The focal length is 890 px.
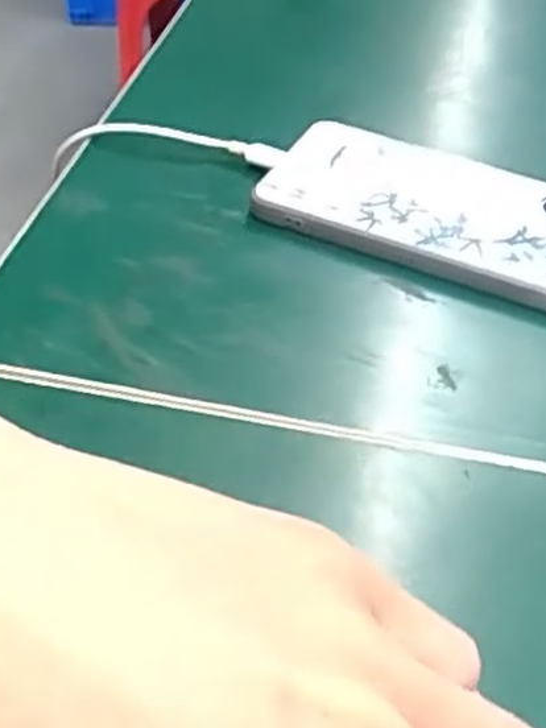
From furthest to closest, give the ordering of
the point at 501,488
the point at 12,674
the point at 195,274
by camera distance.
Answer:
the point at 195,274 → the point at 501,488 → the point at 12,674

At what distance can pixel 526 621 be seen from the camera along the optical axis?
310mm

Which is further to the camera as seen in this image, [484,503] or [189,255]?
[189,255]

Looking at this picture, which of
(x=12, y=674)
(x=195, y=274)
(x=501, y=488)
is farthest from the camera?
(x=195, y=274)

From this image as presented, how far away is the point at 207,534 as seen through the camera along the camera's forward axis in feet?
0.502

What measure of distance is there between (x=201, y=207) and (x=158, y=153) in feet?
0.158

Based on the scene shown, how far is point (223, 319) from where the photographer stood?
35.4 centimetres

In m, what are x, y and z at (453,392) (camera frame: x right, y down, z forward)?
(0.068, 0.010, 0.330)

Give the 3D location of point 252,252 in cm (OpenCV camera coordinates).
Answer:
(-0.8, -4.8, 39.0)

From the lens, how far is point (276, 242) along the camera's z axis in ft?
1.303

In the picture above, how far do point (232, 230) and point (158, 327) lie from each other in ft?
0.243

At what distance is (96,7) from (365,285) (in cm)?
174.1

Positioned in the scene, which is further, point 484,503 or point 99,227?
point 99,227

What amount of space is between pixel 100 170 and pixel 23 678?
338mm

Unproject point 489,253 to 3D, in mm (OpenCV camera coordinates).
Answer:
(93, -47, 379)

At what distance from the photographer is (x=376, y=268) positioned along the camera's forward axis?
14.85 inches

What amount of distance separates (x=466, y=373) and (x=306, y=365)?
0.061 m

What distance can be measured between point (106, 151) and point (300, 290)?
0.137m

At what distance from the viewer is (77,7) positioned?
1.939 metres

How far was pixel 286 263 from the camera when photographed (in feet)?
1.251

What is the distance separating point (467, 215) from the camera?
0.394m

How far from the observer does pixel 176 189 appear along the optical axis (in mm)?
422

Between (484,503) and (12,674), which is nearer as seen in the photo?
(12,674)
